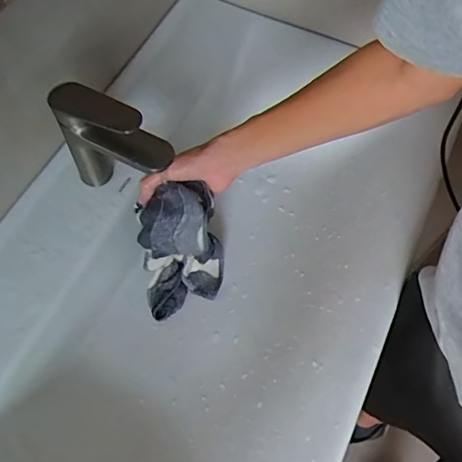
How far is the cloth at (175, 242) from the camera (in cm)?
66.8
